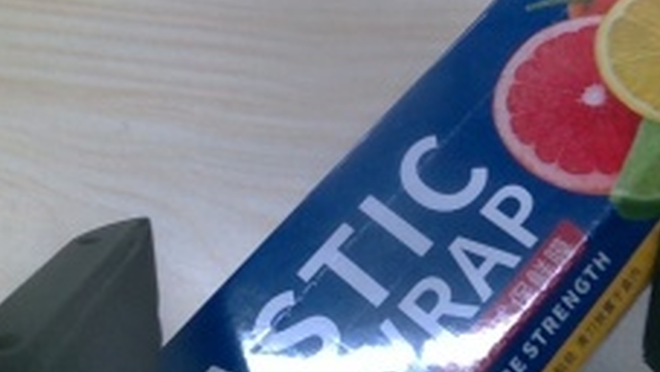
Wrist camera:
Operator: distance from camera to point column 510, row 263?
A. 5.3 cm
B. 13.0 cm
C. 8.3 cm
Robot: C.
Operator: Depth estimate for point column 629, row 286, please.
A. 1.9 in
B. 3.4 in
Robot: B.
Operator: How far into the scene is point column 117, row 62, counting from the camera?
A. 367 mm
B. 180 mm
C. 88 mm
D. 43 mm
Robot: B.
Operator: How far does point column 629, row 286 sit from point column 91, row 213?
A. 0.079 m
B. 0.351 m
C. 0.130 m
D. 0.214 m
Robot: C.
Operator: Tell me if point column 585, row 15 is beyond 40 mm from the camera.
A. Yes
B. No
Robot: A.
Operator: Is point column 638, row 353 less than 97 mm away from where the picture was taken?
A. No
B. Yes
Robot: A.
